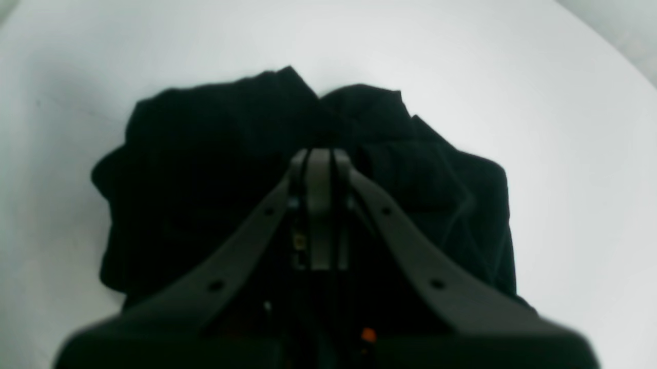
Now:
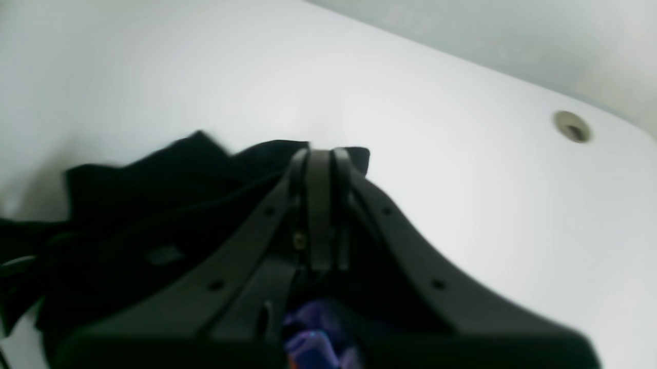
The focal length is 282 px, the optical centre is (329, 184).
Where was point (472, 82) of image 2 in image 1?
[617, 67]
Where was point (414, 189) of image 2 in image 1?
[531, 180]
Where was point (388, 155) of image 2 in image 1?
[508, 132]
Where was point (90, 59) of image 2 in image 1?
out of view
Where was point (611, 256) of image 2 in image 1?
out of view
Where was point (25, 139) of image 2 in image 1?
[120, 24]
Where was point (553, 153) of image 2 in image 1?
out of view
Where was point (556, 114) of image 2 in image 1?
out of view
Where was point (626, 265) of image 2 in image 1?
out of view
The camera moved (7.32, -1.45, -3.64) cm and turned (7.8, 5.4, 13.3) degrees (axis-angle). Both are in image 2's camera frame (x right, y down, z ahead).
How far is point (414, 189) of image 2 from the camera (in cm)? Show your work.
In image 1: (531, 180)
Lens distortion: small
Without the rotation = (531, 180) rotated by (-7.8, -5.4, -13.3) degrees = (491, 177)
Disparity in x = 491 − 414 = 77 px
Pixels from centre = 491 − 329 = 162 px
Depth = (focal length × move right − pixels from centre × move ahead) / disparity = (282 × 7.32 − 162 × (-3.64)) / 77 = (2064.24 − (-589.68)) / 77 = 2653.92 / 77 = 34.5 cm
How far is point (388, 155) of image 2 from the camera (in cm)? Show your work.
In image 1: (508, 132)
Lens distortion: small
Without the rotation = (508, 132) rotated by (-7.8, -5.4, -13.3) degrees = (458, 139)
Disparity in x = 458 − 388 = 70 px
Pixels from centre = 458 − 329 = 129 px
Depth = (focal length × move right − pixels from centre × move ahead) / disparity = (282 × 7.32 − 129 × (-3.64)) / 70 = (2064.24 − (-469.56)) / 70 = 2533.8 / 70 = 36.2 cm
